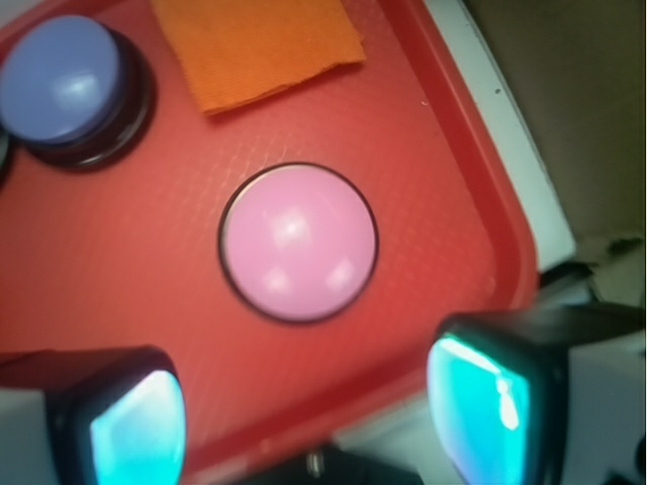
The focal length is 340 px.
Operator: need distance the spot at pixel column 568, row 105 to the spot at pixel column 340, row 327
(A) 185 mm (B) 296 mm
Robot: A
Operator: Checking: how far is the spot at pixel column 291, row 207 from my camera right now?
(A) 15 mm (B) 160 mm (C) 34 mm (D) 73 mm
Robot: B
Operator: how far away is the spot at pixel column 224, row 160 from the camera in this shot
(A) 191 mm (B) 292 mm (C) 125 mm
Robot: A
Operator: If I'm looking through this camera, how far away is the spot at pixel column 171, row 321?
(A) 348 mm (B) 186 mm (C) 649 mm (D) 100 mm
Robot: B
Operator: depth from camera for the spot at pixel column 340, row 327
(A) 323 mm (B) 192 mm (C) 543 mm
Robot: B
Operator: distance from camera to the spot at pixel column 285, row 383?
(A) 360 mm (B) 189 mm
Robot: B
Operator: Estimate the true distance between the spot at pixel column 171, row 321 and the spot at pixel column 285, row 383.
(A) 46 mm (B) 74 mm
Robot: B
